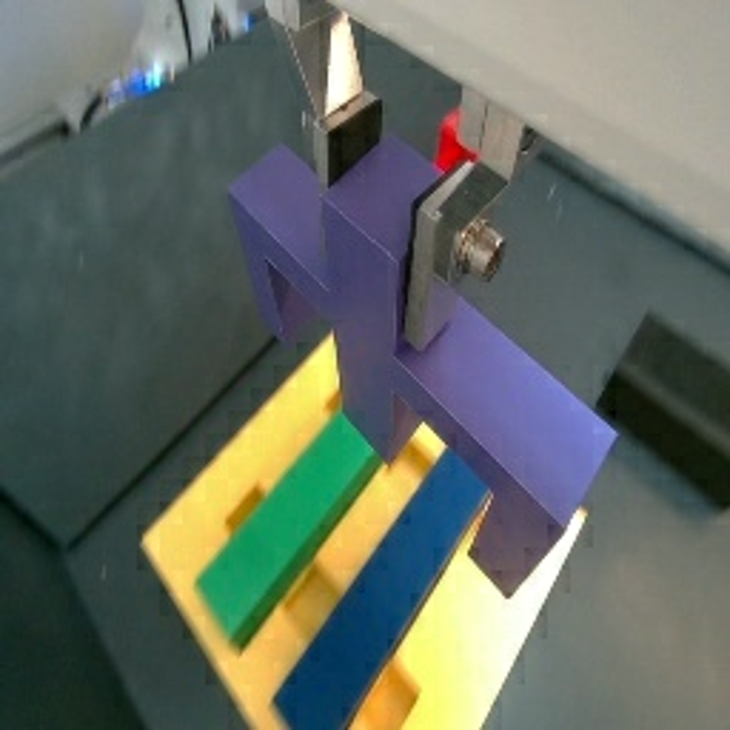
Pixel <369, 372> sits 168 millimeters from the camera.
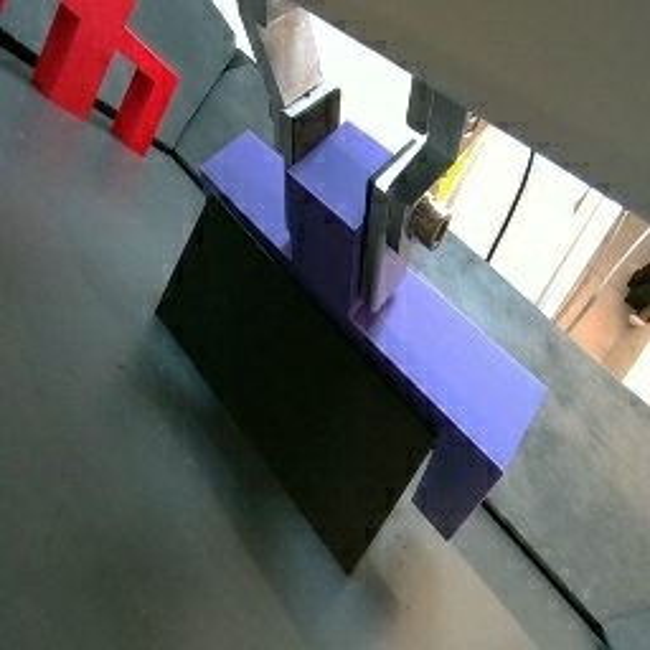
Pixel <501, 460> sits 122 millimeters from the camera.
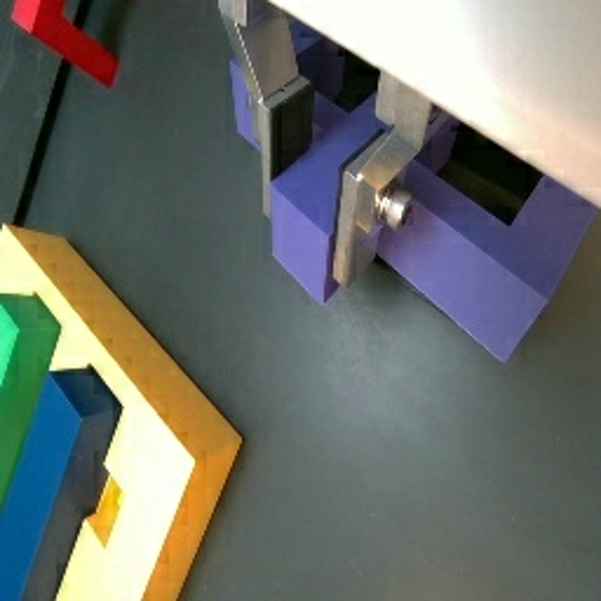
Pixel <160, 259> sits 295 millimeters from the camera.
